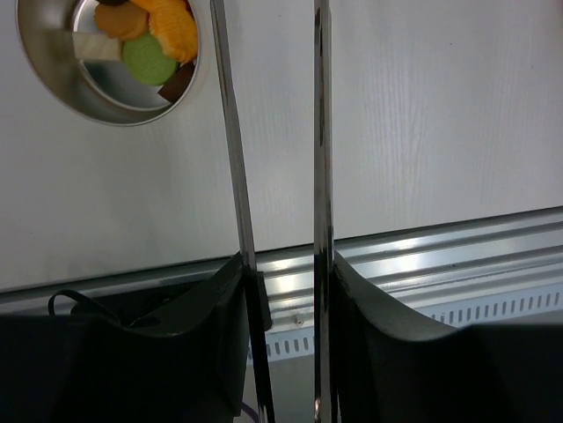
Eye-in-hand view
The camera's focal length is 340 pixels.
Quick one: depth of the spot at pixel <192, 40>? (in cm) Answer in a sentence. The spot at pixel <192, 40> lies at roughly 25.2 centimeters from the camera.
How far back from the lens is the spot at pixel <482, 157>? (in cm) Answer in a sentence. Relative to the camera, the spot at pixel <482, 157> sits at a depth of 34.4 centimeters.
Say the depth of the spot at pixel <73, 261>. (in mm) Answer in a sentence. In camera coordinates, the spot at pixel <73, 261> has a depth of 339 millimeters.
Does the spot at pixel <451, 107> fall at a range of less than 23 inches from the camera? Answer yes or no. Yes.
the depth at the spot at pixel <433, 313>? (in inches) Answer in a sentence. In this image, the depth of the spot at pixel <433, 313> is roughly 15.8 inches.
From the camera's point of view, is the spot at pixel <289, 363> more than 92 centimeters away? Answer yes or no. No.
